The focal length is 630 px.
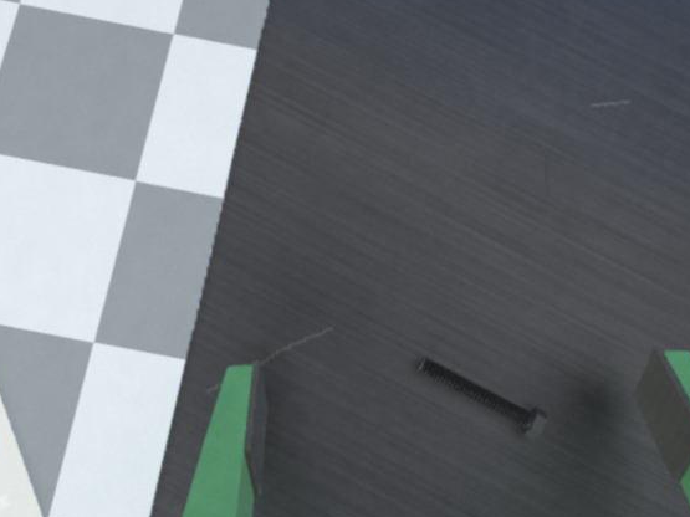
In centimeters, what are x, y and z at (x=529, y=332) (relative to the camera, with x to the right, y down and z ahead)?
(3.4, 1.4, 11.7)

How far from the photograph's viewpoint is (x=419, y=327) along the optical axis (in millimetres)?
116

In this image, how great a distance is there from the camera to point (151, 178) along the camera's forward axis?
0.384ft

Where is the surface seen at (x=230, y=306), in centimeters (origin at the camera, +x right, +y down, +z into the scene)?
(-2.1, 0.9, 11.5)

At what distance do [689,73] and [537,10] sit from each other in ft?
0.108

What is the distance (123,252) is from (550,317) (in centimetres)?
7.9

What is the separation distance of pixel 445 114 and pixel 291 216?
0.120 ft

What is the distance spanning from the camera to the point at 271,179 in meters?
0.119

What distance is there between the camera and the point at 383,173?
0.121 m

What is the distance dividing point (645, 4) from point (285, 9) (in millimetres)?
74

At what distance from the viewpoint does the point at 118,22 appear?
4.82 inches

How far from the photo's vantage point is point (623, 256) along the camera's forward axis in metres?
0.121

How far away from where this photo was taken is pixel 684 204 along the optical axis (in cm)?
12.3

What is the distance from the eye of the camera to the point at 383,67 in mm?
125

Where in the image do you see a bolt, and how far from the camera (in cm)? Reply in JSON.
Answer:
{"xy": [487, 398], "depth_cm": 11.1}
